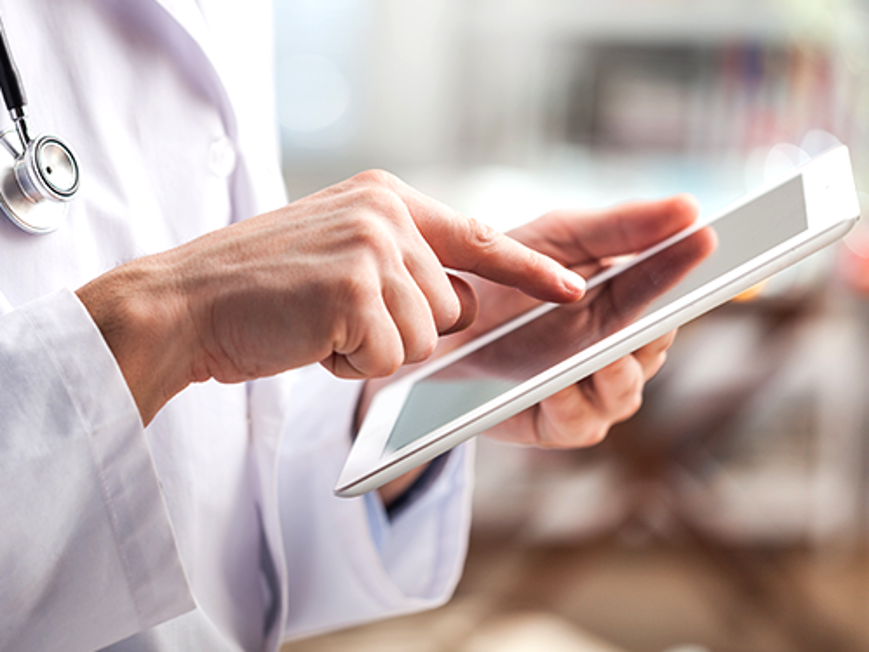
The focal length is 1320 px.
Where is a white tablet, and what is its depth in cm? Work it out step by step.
Location: (598, 319)
Opposite edges: (336, 487), (854, 183)
Apparent span = √((854 − 336)² + (487 − 183)²) = 601 px
Actual span ≈ 21.7 cm
Distance = focal length × actual span / apparent span = 1320 × 21.7 / 601 = 47.7 cm
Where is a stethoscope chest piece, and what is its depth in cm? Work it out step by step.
Location: (32, 180)
Opposite edges: (2, 131), (60, 224)
Apparent span = √((60 − 2)² + (224 − 131)²) = 110 px
Actual span ≈ 3.7 cm
Distance = focal length × actual span / apparent span = 1320 × 3.7 / 110 = 44.4 cm
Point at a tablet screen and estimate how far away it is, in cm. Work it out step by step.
Location: (601, 311)
Opposite edges: (385, 447), (803, 199)
Apparent span = √((803 − 385)² + (447 − 199)²) = 486 px
Actual span ≈ 18.4 cm
Distance = focal length × actual span / apparent span = 1320 × 18.4 / 486 = 50.0 cm
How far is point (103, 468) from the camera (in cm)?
41.2
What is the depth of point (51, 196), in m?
0.45
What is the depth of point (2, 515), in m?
0.40
